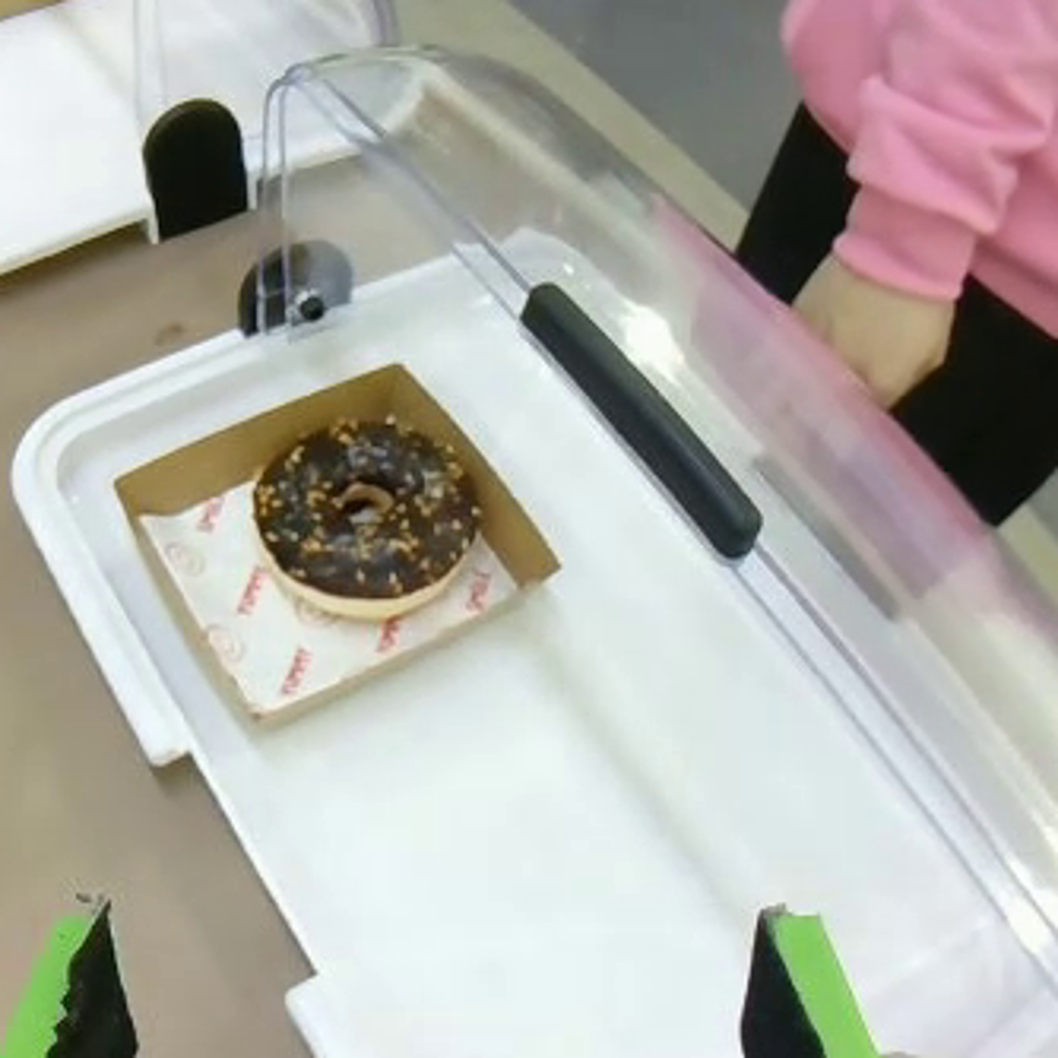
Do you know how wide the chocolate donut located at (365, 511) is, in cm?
Around 9 cm across.
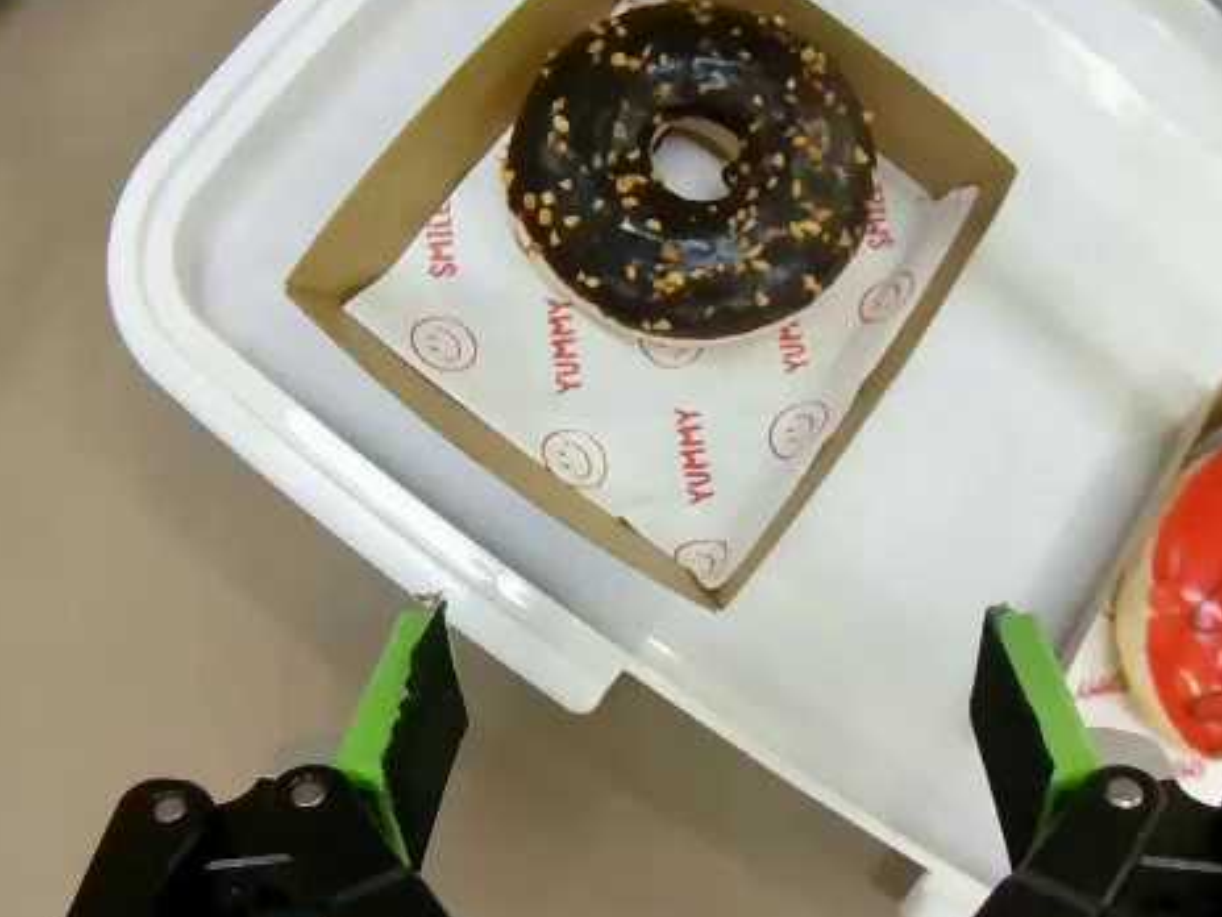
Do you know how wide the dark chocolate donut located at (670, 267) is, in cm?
Around 9 cm across.
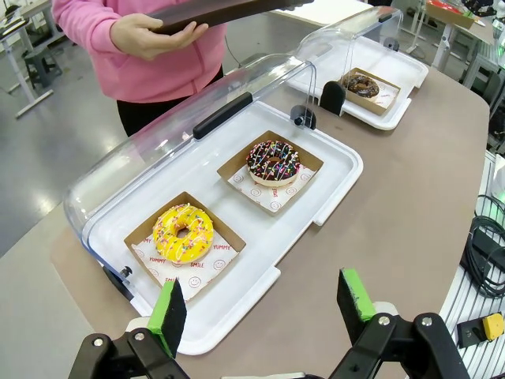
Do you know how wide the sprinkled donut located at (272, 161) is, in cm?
Around 9 cm across.
